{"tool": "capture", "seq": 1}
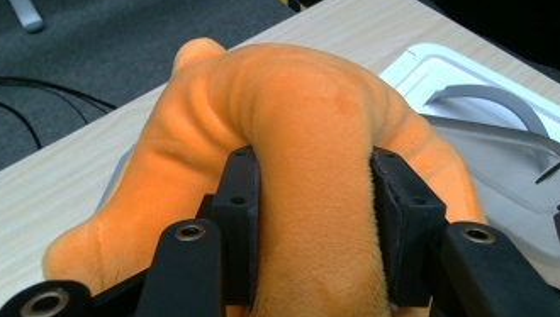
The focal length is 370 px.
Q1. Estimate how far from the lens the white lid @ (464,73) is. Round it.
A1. 41 cm

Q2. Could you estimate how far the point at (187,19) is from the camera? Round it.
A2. 145 cm

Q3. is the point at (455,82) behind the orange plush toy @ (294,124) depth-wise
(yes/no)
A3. Yes

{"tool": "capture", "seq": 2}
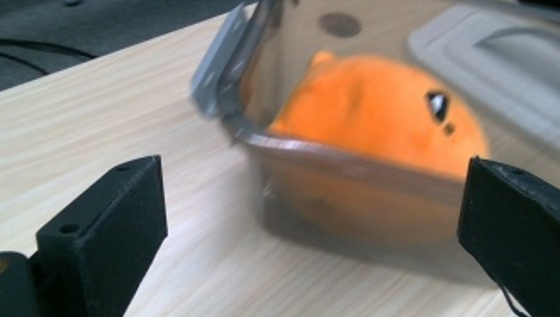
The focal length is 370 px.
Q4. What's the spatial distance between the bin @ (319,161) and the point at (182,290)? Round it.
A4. 14 cm

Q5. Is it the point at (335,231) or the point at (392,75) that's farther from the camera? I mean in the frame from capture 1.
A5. The point at (392,75)

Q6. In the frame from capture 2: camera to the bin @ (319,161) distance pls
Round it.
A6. 18 cm

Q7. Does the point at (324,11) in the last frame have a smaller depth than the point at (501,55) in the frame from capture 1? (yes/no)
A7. Yes

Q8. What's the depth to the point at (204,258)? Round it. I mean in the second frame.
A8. 26 cm

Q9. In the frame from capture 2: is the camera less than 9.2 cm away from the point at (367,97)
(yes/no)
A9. No

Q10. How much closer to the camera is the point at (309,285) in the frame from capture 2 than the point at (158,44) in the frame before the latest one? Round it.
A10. 111 cm

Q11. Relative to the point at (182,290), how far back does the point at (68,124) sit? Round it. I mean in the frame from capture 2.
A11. 7 cm

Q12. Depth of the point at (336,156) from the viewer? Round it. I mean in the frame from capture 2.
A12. 18 cm

